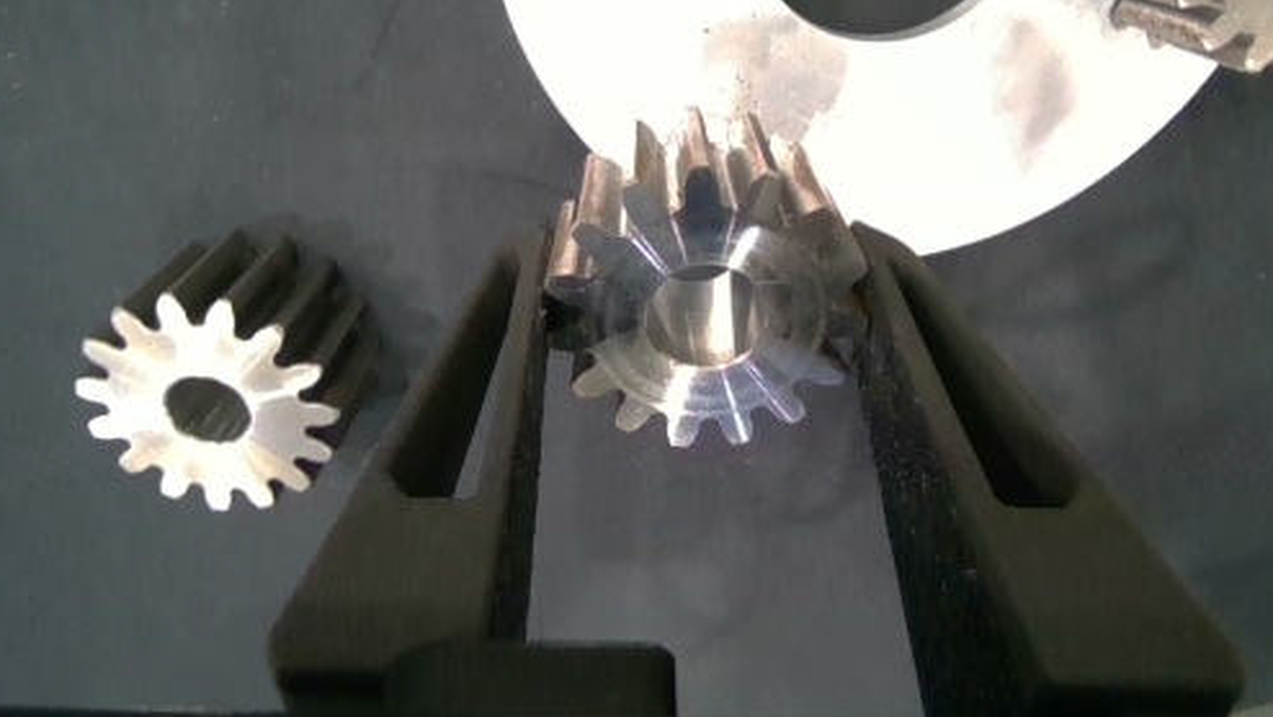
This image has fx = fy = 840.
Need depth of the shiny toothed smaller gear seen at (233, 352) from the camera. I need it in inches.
around 6.0 inches
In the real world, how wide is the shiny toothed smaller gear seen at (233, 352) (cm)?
around 5.4 centimeters
